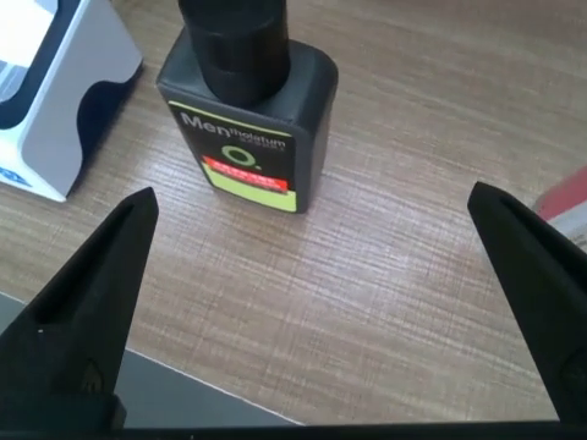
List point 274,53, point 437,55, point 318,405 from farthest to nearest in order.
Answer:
point 437,55 > point 318,405 > point 274,53

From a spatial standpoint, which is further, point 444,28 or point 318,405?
point 444,28

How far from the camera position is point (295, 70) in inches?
5.40

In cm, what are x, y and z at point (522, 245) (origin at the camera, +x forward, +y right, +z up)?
(9.2, 5.2, -0.6)

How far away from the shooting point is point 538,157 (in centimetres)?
23.1

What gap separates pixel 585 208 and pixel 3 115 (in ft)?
0.820

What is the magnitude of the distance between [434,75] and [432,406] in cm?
19.0

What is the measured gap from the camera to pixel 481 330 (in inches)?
8.05

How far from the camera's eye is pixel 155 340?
0.204 m

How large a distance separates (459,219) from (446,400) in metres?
0.094

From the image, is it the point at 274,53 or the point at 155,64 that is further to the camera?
the point at 155,64

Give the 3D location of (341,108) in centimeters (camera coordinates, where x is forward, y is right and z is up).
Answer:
(24.3, 2.9, 6.8)

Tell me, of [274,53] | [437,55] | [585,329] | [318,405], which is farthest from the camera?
[437,55]

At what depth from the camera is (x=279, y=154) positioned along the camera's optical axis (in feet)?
0.504

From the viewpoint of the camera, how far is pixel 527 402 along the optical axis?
195 millimetres

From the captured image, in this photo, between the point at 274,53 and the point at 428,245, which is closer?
the point at 274,53

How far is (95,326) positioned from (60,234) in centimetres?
17.3

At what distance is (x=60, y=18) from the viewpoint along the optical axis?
186 mm

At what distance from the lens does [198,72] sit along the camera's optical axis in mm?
133

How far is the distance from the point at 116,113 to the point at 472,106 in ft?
0.722

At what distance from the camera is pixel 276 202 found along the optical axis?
8.17 inches

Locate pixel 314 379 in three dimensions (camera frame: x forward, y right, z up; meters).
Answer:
(0.198, 0.010, -0.079)
